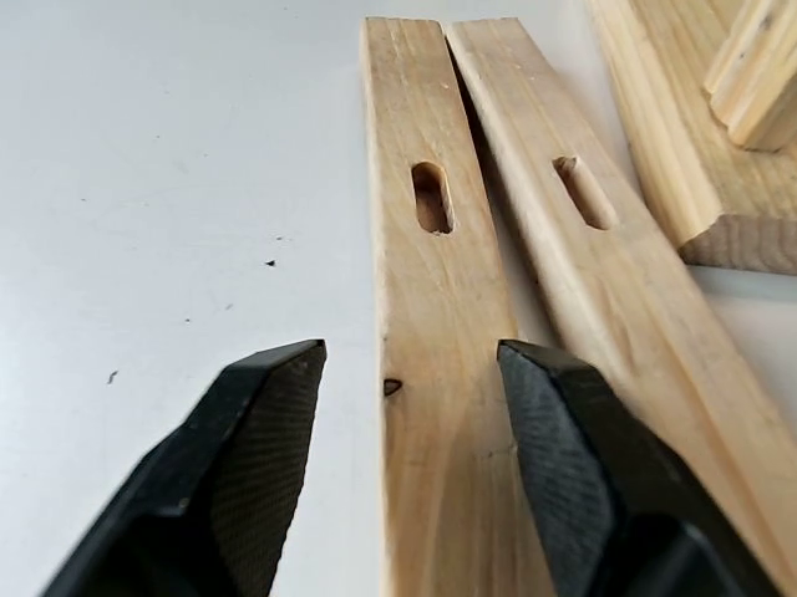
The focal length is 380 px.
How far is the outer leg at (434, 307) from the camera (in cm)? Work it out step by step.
True span: about 3.8 cm
Opposite edges: (377, 310), (514, 305)
Span in pixels = sqrt((514 - 377)^2 + (310 - 305)^2) = 137 px
Depth = focal length * true span / span in pixels = 380 * 3.8 / 137 = 10.5 cm
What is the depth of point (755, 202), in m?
0.12
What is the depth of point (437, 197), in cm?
12.8
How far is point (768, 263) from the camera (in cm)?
12.9
